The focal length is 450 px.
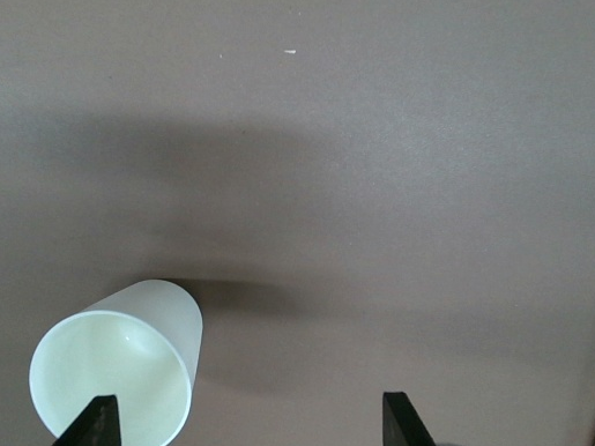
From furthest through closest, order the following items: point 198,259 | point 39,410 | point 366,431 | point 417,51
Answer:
point 366,431 → point 198,259 → point 417,51 → point 39,410

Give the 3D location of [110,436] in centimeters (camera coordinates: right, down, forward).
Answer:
(-5.9, 6.8, 13.7)

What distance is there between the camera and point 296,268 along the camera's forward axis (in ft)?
0.90

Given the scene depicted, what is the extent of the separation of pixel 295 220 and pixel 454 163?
9.8cm

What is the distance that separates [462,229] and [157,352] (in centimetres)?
20.4

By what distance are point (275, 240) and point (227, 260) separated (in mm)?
32

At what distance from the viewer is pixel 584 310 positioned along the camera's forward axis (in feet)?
0.91

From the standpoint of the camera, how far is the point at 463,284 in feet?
0.90

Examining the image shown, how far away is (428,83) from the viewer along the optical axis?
255 millimetres

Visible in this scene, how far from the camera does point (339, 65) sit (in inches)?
9.96

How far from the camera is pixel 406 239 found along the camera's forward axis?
270 mm

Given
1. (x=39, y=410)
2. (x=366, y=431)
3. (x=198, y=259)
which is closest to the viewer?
(x=39, y=410)

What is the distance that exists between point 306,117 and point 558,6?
147 millimetres

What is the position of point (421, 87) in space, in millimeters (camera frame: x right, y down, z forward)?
(69, -76, 255)

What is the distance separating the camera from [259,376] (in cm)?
28.6

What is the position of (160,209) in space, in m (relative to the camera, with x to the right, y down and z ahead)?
(-0.083, -0.008, 0.267)

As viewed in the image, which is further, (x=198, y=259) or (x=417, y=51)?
(x=198, y=259)

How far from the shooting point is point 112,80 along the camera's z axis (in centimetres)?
25.4

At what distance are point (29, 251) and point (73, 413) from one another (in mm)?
109

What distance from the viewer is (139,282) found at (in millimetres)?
276

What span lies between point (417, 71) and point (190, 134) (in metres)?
0.13
